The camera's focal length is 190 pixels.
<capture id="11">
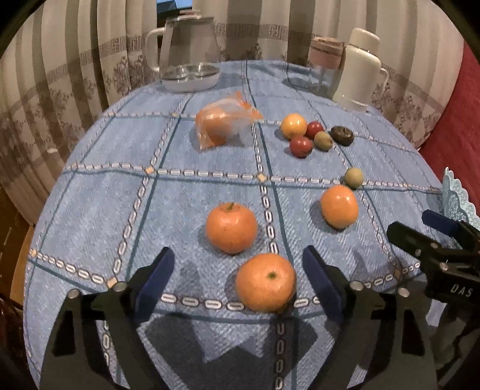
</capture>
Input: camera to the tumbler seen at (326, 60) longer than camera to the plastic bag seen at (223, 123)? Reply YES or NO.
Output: YES.
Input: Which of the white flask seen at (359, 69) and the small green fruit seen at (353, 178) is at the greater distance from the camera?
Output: The white flask is more distant.
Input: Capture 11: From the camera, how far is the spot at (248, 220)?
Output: I'd estimate 13.2 cm.
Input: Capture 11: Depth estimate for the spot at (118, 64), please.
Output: It's 35.7 cm away.
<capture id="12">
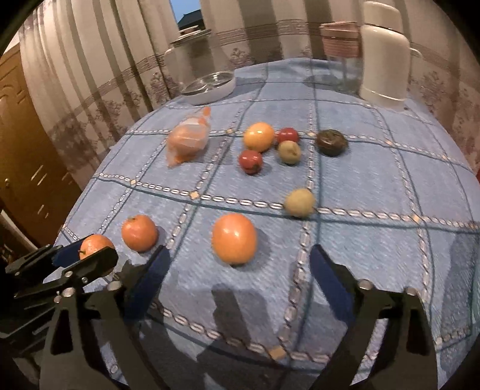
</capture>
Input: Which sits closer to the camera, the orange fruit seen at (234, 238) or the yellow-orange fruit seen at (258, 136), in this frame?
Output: The nearer one is the orange fruit.
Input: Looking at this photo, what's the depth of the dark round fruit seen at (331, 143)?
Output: That's 19.6 cm.
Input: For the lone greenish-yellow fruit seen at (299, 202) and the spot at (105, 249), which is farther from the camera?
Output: The lone greenish-yellow fruit seen at (299, 202) is deeper.
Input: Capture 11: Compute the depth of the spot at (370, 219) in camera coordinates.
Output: 17.2 cm from the camera.
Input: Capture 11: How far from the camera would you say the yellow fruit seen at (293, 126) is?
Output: I'd estimate 23.3 cm.
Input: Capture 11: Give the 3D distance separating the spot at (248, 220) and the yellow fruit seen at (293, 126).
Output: Somewhere around 16.8 cm.
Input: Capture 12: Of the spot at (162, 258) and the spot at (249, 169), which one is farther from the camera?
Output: The spot at (249, 169) is further away.
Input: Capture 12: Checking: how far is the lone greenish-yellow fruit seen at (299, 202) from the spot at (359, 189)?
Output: ~7.8 cm
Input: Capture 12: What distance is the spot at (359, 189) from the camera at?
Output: I'd say 16.6 cm.
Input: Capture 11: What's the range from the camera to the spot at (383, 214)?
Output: It's about 17.7 cm away.
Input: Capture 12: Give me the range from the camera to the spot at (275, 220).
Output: I'd say 17.0 cm.
